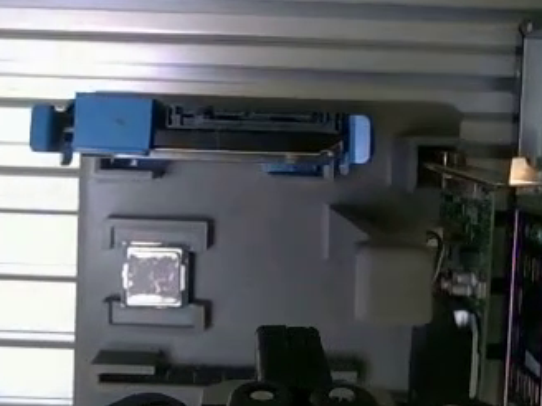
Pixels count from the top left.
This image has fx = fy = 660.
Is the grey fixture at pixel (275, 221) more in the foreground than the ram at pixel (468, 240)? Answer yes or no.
no

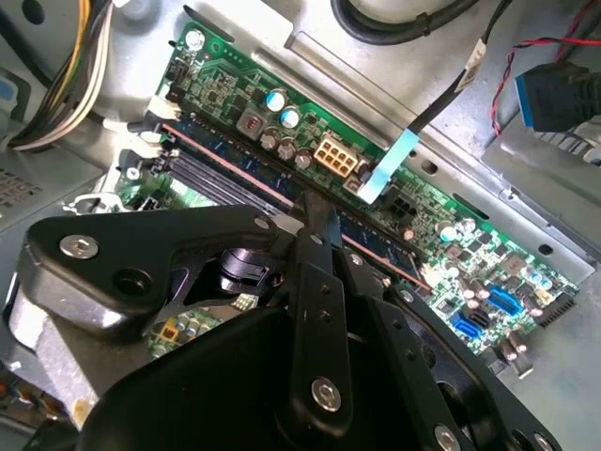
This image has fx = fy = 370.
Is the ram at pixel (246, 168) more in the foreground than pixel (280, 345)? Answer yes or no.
no

